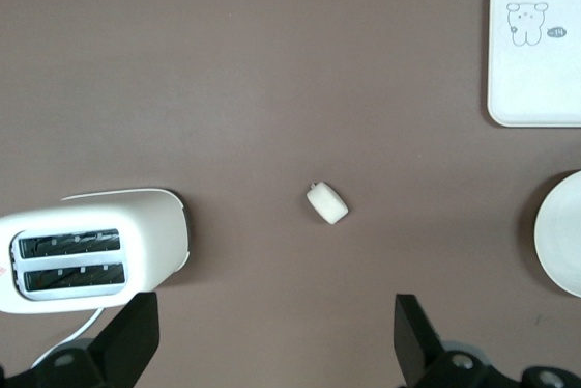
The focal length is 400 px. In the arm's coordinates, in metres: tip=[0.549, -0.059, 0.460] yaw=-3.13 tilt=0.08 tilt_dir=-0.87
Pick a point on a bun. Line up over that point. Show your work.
Bun: pixel (326, 202)
Where the gripper would land: (310, 200)
Error right in the image ≈ 0.024 m
Error up in the image ≈ -0.003 m
Image right, in the arm's axes = (cos(yaw), sin(yaw)) = (cos(-3.13), sin(-3.13)) = (-1.000, -0.012)
Image up, in the arm's axes = (-sin(yaw), cos(yaw)) = (0.012, -1.000)
Move = error right × image right + error up × image up = 0.024 × (-1.000, -0.012) + (-0.003) × (0.012, -1.000) = (-0.024, 0.003) m
Target = tip + move = (0.549, -0.059) + (-0.024, 0.003) = (0.525, -0.056) m
Length of the move = √((-0.024)² + 0.003²) = 0.024 m
Lined up before moving (within 0.02 m)? 0.024 ≥ 0.02, so no
